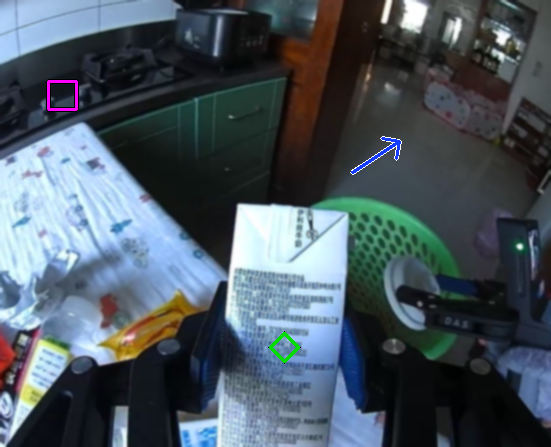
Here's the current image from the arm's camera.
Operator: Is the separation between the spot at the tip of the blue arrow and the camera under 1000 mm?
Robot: No.
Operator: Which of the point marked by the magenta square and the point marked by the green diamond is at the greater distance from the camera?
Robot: The point marked by the magenta square.
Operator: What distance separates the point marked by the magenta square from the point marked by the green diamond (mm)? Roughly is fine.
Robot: About 901 mm.
